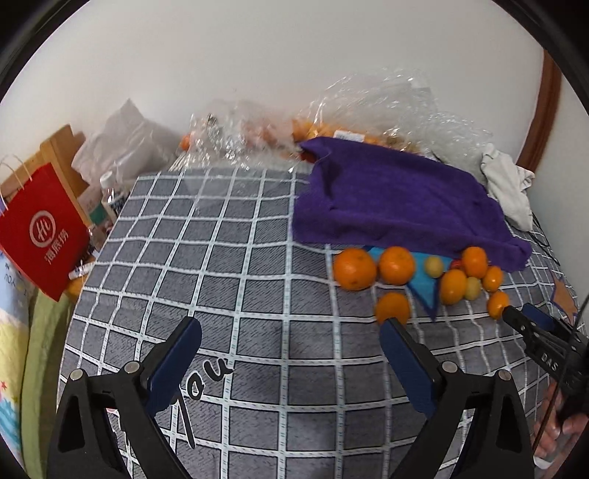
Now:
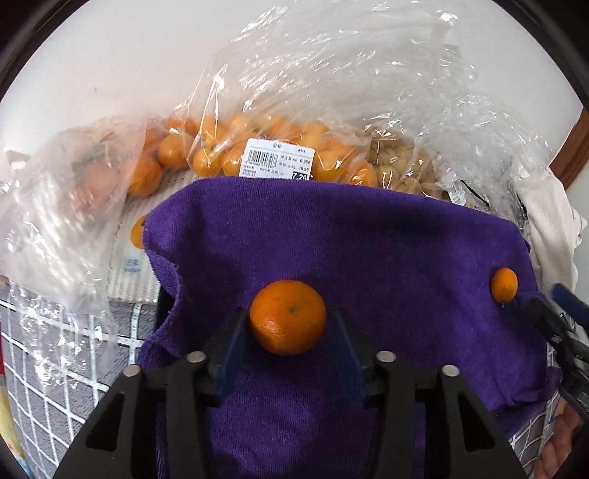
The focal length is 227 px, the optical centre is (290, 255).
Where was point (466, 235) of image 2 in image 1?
[435, 173]
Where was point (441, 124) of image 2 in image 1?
[421, 128]
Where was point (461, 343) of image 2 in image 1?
[440, 207]
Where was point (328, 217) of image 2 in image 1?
[373, 156]
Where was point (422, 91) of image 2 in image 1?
[409, 114]
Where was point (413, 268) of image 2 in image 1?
[409, 180]
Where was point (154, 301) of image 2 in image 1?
[305, 176]
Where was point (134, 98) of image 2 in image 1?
[263, 103]
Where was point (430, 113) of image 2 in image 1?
[413, 124]
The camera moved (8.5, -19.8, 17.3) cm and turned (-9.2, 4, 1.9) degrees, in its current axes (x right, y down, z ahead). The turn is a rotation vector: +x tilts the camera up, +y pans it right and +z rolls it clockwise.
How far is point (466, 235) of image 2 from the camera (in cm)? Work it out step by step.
Match in image 1: (435, 173)
Lens distortion: too large to triangulate
Depth ≈ 15.4 cm
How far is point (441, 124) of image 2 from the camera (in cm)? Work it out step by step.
Match in image 1: (421, 128)
Lens distortion: too large to triangulate
Depth ≈ 16.1 cm
